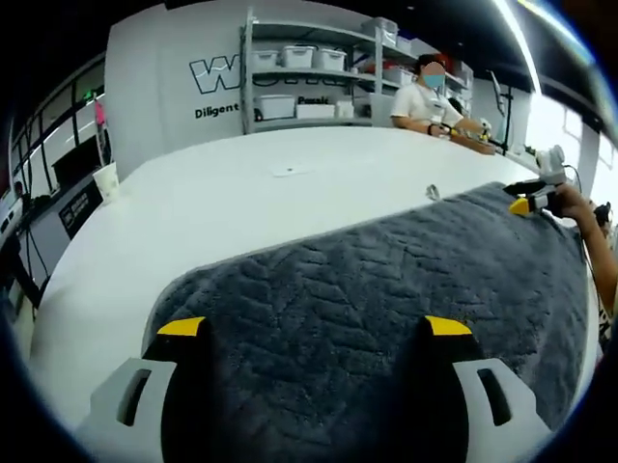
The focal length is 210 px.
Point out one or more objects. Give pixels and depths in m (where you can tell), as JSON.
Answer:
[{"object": "paper cup", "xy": [106, 179]}, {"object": "dark grey towel", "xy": [386, 261], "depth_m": 0.147}, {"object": "white table", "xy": [240, 182], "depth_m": 0.319}]

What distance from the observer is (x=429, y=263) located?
142 millimetres

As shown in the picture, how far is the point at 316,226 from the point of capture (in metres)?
0.21

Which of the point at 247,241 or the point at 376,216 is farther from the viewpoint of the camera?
the point at 376,216

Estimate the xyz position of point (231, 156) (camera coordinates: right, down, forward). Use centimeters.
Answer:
(-21.4, -19.7, 48.1)

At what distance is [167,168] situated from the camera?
463 millimetres

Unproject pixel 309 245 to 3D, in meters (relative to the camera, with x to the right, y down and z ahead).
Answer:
(-0.003, 0.011, 0.164)

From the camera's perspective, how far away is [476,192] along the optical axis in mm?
276

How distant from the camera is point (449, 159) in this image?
51.4 cm

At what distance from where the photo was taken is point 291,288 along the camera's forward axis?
0.13 meters

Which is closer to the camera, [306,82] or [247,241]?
[247,241]

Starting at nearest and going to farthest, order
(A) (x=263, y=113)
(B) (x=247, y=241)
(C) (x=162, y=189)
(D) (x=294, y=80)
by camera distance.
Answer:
(B) (x=247, y=241), (C) (x=162, y=189), (A) (x=263, y=113), (D) (x=294, y=80)

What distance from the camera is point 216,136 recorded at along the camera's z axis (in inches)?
81.21

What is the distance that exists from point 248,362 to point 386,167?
1.319 feet

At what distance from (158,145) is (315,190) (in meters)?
2.43

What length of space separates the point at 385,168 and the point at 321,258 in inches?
12.02

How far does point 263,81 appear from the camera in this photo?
1927 mm

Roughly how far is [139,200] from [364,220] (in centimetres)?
41.1
